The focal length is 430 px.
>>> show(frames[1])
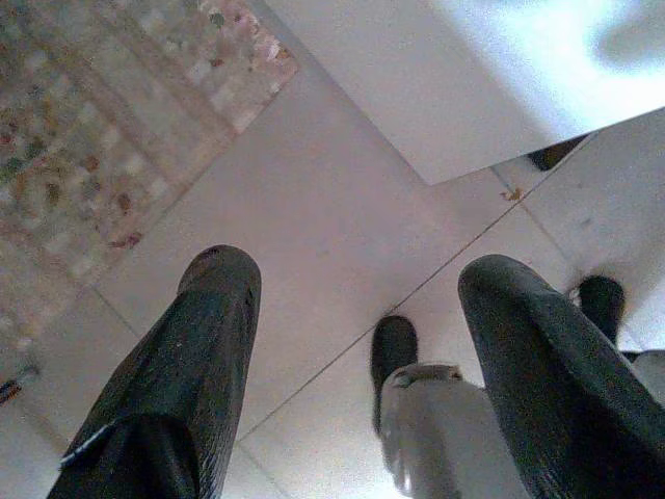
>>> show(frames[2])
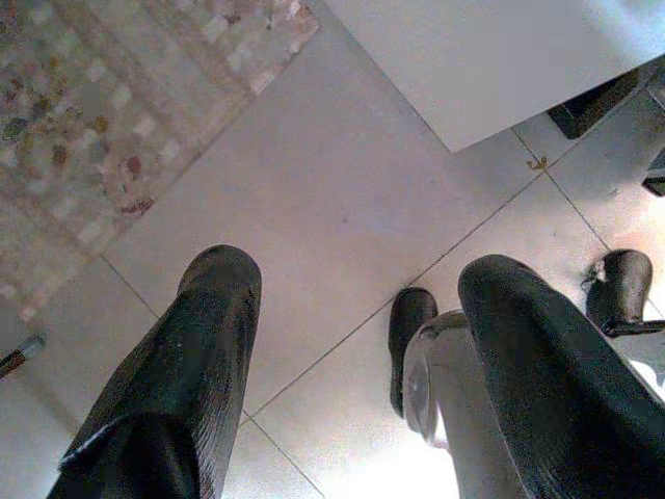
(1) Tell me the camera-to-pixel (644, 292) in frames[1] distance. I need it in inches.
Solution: 24.6
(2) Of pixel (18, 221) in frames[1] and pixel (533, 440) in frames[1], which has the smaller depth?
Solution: pixel (533, 440) in frames[1]
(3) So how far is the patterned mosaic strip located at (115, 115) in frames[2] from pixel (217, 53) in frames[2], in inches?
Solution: 7.1
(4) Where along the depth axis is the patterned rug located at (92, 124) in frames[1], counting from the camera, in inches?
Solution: 25.7
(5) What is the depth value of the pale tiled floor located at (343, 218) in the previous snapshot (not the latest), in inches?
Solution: 25.0
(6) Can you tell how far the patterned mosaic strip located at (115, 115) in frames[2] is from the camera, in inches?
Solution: 24.8
